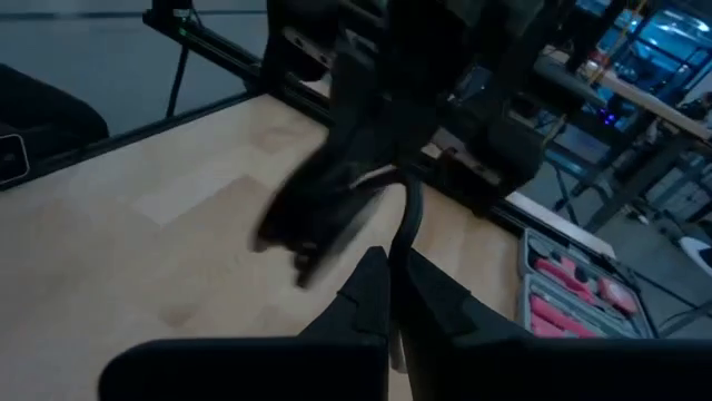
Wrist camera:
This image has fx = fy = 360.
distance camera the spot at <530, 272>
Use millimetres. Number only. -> 507
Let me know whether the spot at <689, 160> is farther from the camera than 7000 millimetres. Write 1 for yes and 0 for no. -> 0
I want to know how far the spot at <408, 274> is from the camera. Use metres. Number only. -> 0.085
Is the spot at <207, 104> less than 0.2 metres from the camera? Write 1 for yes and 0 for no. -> 0
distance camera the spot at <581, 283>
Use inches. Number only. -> 21.5
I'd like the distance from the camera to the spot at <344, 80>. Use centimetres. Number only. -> 20.5
